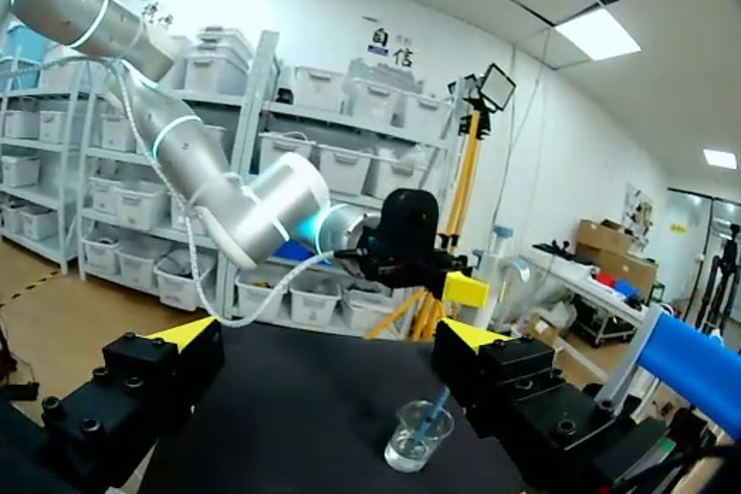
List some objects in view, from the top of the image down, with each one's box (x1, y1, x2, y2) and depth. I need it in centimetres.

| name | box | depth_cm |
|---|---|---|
| white plastic storage bin | [185, 48, 248, 95] | 150.8 |
| white plastic storage bin | [292, 67, 345, 112] | 154.4 |
| white plastic storage bin | [345, 79, 400, 125] | 161.7 |
| white plastic storage bin | [101, 115, 136, 152] | 154.0 |
| white plastic storage bin | [258, 132, 315, 173] | 152.4 |
| white plastic storage bin | [319, 145, 373, 196] | 157.6 |
| white plastic storage bin | [89, 176, 121, 214] | 153.6 |
| white plastic storage bin | [115, 180, 168, 230] | 148.2 |
| white plastic storage bin | [82, 227, 121, 275] | 154.7 |
| white plastic storage bin | [118, 237, 170, 290] | 158.4 |
| white plastic storage bin | [155, 248, 216, 311] | 153.6 |
| white plastic storage bin | [236, 267, 287, 322] | 166.7 |
| white plastic storage bin | [290, 274, 341, 326] | 171.9 |
| white plastic storage bin | [342, 290, 395, 331] | 179.8 |

